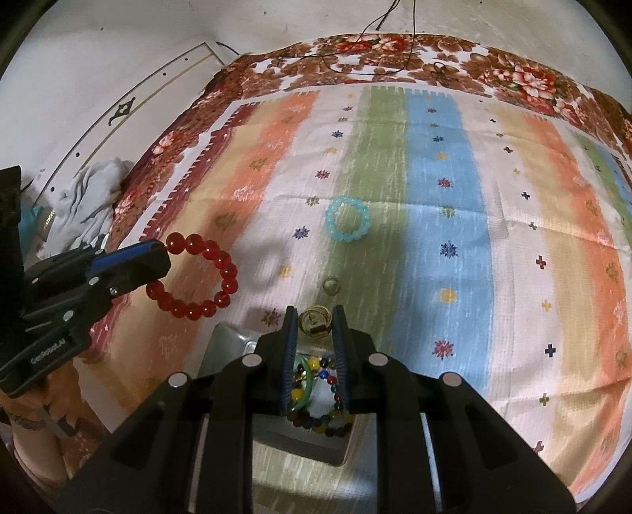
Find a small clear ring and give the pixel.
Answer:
[331,286]

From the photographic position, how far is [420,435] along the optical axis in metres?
0.045

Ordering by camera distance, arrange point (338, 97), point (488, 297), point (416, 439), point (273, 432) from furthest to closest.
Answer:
1. point (338, 97)
2. point (488, 297)
3. point (273, 432)
4. point (416, 439)

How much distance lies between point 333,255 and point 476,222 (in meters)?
0.196

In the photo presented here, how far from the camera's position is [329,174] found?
1.217 feet

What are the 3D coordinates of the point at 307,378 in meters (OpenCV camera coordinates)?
(-0.009, 0.121, 0.218)

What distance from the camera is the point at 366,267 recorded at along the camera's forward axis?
27.7 cm

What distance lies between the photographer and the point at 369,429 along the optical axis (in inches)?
7.25

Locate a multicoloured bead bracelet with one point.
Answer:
(336, 411)

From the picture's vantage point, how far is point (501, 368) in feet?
0.579

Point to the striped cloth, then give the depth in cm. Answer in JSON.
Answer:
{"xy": [442, 237], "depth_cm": 27.0}

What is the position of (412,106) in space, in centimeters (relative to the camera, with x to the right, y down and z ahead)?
(21.1, -32.8, 42.9)

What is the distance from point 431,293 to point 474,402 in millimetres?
205

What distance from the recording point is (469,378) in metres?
0.184

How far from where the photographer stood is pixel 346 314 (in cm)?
25.5

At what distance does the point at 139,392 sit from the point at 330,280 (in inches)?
12.79

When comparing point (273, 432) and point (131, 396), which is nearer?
point (273, 432)

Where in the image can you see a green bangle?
[307, 390]

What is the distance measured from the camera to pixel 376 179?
0.344 m

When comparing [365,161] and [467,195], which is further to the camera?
[365,161]

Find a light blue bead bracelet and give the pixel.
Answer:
(348, 218)

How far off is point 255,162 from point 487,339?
18.24 inches

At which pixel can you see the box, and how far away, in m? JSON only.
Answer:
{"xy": [227, 340], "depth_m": 0.221}
